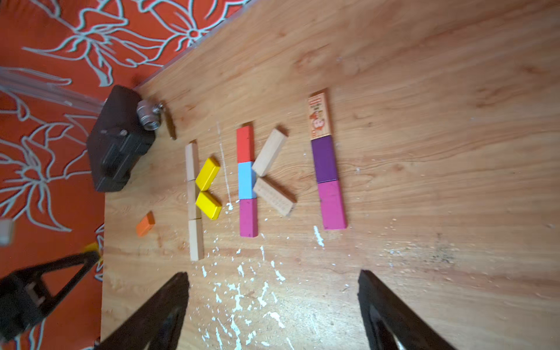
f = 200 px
Q: Could you tell me the side and height adjustment to line the gripper up with the printed bar at column 318, row 115? [inches] Reply in plain English.
A: Move 2.5 inches right and 1.1 inches up.
Q: How far ahead of the fingertips is the printed bar at column 318, row 115, measured along the gripper's pointing direction? [inches] Reply in plain English.
A: 9.0 inches.
